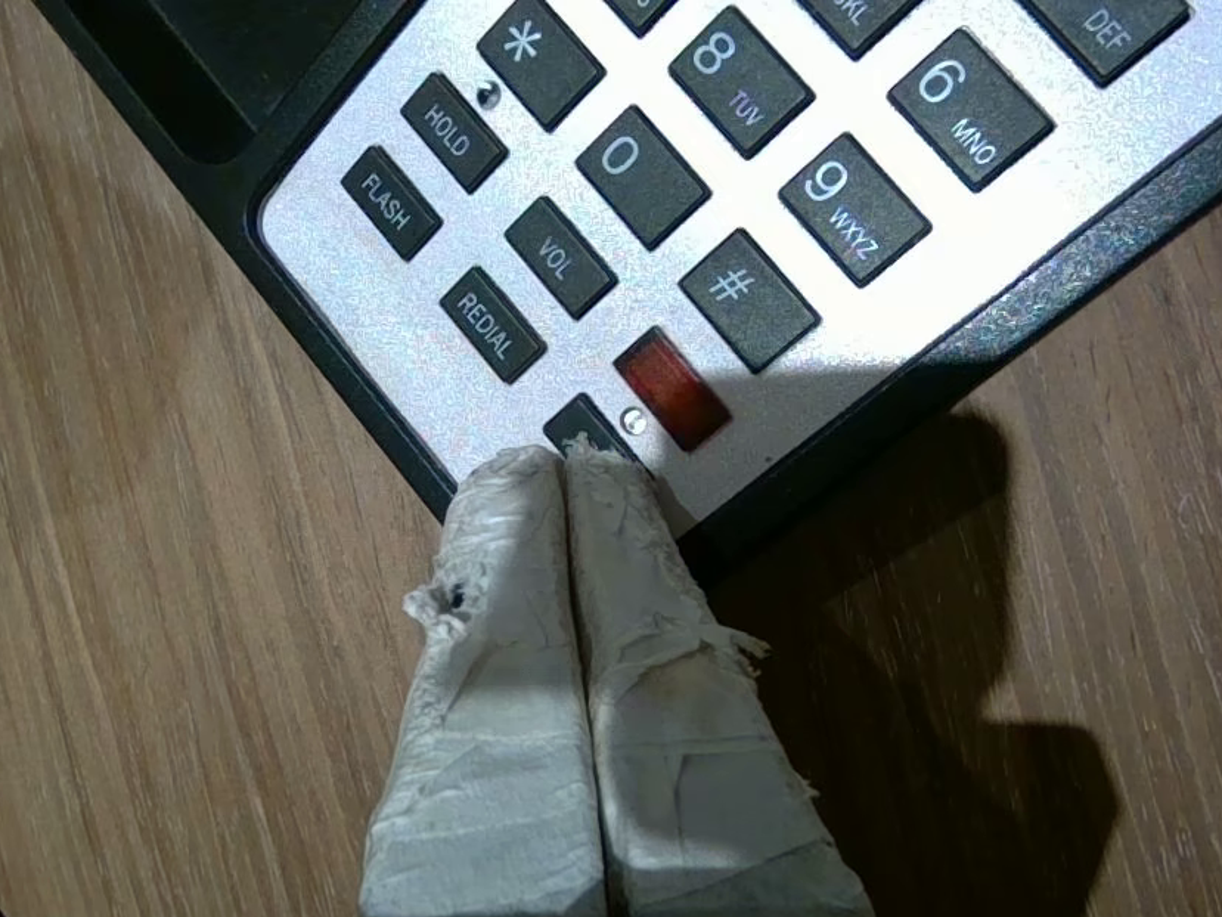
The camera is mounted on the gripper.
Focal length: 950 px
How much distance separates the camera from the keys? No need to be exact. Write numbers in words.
five inches
